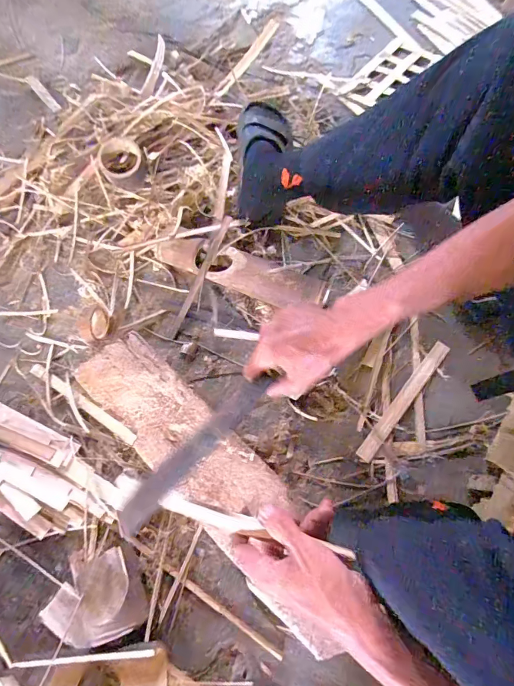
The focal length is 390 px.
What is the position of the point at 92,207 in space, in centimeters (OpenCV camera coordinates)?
(-30.6, -25.2, 73.0)

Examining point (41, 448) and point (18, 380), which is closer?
point (41, 448)

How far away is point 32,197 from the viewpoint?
757mm

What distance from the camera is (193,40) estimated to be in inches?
35.95

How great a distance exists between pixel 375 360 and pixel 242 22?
879 mm

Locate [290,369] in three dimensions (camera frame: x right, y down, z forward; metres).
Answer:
(0.035, 0.027, 0.406)

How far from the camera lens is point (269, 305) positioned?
66.6 cm

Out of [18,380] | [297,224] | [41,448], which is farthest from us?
[297,224]

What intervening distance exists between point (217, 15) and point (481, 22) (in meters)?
0.606

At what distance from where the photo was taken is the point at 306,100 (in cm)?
83.4

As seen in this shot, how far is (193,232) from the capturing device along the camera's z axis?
2.255 ft

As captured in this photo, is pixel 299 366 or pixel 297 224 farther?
pixel 297 224

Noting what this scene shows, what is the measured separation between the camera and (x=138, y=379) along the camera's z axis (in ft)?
1.983

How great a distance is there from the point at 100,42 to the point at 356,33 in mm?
584

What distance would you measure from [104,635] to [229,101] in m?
0.931

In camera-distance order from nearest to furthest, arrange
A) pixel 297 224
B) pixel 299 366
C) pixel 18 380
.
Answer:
pixel 299 366 → pixel 18 380 → pixel 297 224

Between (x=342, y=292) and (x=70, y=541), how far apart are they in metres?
0.575

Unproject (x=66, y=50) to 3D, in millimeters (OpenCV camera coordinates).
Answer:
(-430, -661, 885)

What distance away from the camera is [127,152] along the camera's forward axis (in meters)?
0.731

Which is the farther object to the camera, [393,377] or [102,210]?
[102,210]

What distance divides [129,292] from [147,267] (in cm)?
5.7

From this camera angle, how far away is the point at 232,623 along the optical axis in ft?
1.738

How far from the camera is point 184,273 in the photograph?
27.78 inches
